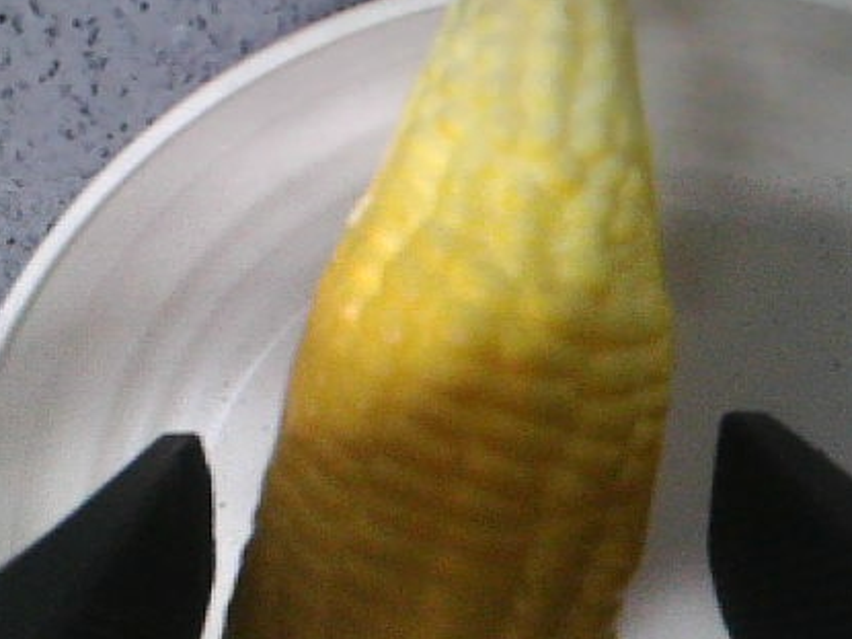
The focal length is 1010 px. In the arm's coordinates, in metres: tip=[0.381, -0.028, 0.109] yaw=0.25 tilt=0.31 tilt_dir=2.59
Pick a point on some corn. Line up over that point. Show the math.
Corn: at (440, 559)
Going straight down, the gripper lands at: (464, 482)
Error right in the image ≈ 0.002 m
Error up in the image ≈ 0.001 m
Image right, in the arm's axes = (cos(yaw), sin(yaw)) = (cos(0.25), sin(0.25)) = (0.969, 0.247)
Image up, in the arm's axes = (-sin(yaw), cos(yaw)) = (-0.247, 0.969)
Move = error right × image right + error up × image up = 0.002 × (0.969, 0.247) + 0.001 × (-0.247, 0.969) = (0.002, 0.001) m
Goal = tip + move = (0.381, -0.028) + (0.002, 0.001) = (0.383, -0.027) m
Distance to move = √(0.002² + 0.001²) = 0.002 m
Lined up before moving (within 0.02 m)? 0.002 < 0.02, so yes
